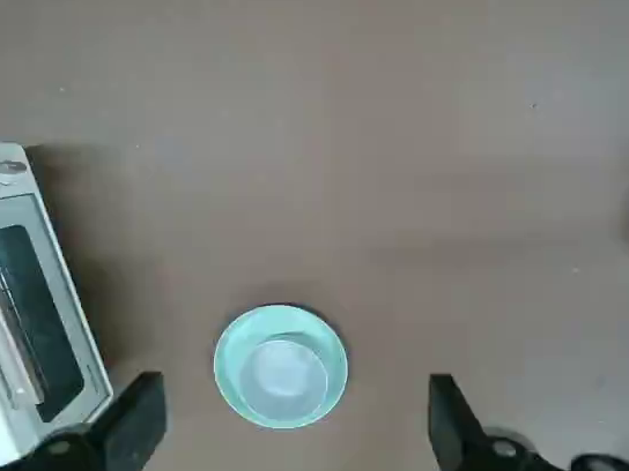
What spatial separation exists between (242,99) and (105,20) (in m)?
0.196

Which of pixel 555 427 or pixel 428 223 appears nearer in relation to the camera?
pixel 428 223

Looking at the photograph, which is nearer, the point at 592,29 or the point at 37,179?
the point at 592,29

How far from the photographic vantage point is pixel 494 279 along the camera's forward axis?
0.594 m

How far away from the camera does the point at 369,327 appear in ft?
2.031

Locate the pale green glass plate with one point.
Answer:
(281, 367)

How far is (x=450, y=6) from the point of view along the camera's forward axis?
1.742 feet

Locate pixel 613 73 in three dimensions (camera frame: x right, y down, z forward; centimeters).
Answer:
(36.4, -19.8, 53.4)

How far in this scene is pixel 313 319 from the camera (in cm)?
61.1

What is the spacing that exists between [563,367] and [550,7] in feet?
1.542

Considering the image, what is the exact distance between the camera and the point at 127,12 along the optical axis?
21.92 inches

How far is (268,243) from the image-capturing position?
60.4cm

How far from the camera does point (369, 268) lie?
0.602 m

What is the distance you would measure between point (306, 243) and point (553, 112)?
351mm

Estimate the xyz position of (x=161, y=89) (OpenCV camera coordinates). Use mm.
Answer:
(-195, -186, 572)

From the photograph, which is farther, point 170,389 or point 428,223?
point 170,389

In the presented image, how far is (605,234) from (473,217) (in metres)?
0.174

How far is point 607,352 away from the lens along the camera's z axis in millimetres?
605
